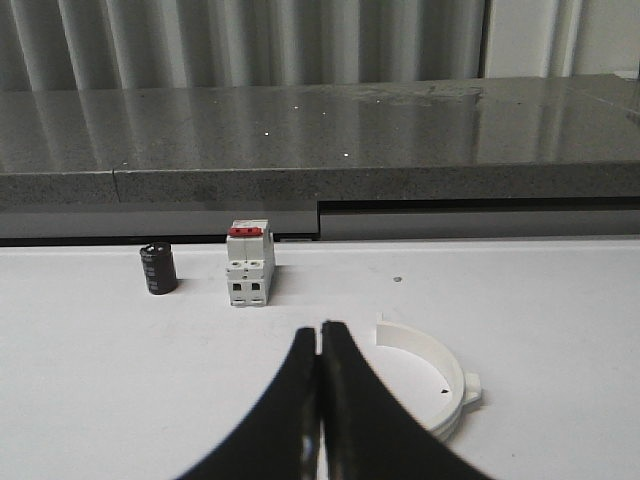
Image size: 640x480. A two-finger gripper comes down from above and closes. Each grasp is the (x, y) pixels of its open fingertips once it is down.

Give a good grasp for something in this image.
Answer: [[412, 373], [481, 369]]

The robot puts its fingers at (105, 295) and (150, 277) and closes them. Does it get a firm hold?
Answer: No

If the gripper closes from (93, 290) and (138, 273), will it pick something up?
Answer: No

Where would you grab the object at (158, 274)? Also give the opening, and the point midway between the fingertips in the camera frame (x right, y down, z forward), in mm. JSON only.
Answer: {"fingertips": [[125, 285], [193, 263]], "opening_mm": 71, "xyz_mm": [-160, 47, 507]}

